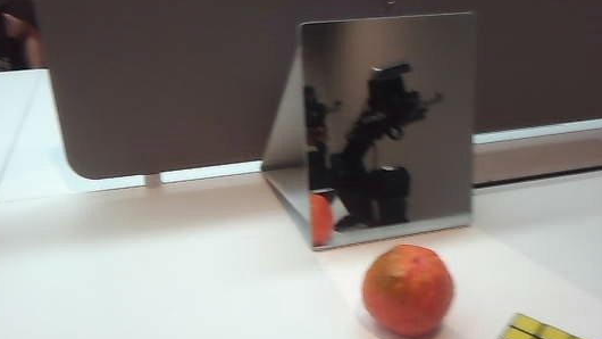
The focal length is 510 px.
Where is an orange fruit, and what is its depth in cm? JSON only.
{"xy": [409, 283], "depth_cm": 40.5}
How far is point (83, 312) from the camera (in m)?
0.470
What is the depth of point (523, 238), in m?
0.573
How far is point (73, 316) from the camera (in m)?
0.464
